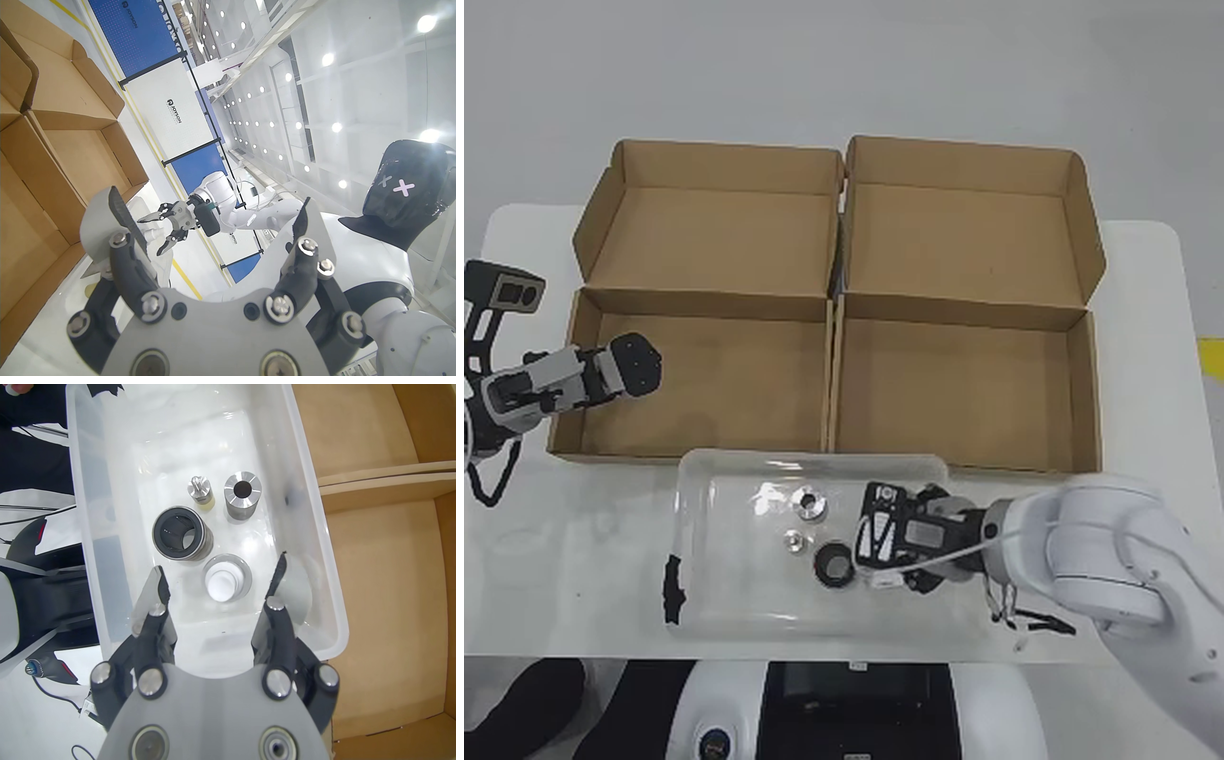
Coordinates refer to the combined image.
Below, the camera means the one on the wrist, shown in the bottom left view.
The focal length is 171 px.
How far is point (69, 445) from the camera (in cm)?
14.0
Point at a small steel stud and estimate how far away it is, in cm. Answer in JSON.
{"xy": [200, 490], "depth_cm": 17.9}
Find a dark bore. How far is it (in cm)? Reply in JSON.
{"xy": [241, 494], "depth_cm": 17.3}
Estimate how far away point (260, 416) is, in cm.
19.6
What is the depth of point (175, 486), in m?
0.23
